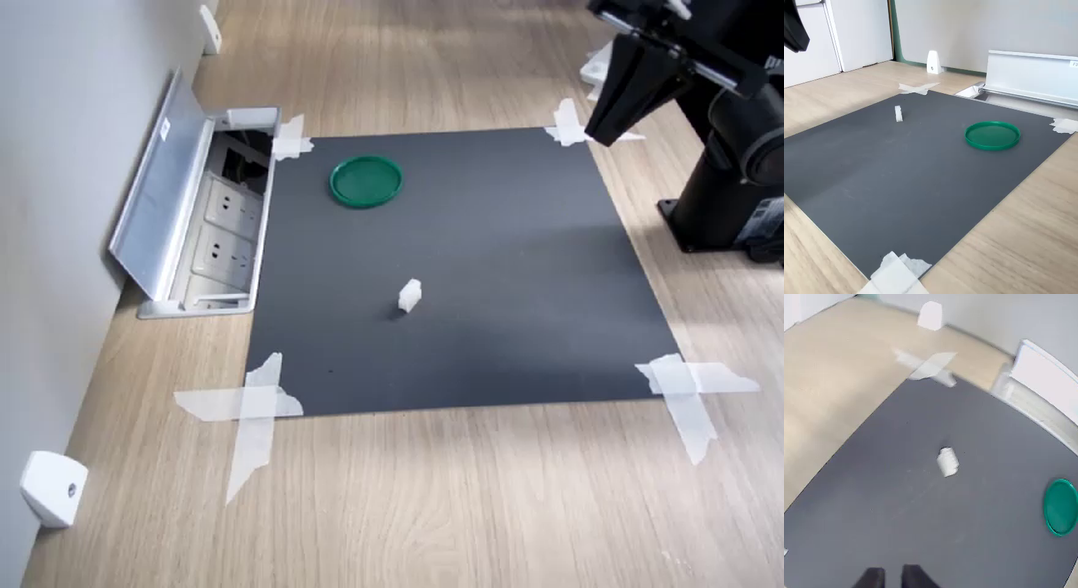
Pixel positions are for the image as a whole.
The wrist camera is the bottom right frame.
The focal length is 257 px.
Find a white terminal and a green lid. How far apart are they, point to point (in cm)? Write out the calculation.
White terminal: pixel (946, 461), depth: about 27.6 cm
Green lid: pixel (1060, 507), depth: about 26.1 cm
Difference in the image plane: about 18.7 cm
Depth difference = 27.6 - 26.1 = 1.5 cm
Total distance = sqrt(difference in the image plane^2 + depth difference^2) = sqrt(18.7^2 + 1.5^2) = 18.8 cm
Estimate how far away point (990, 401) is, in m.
0.35
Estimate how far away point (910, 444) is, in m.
0.31
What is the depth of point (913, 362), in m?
0.39
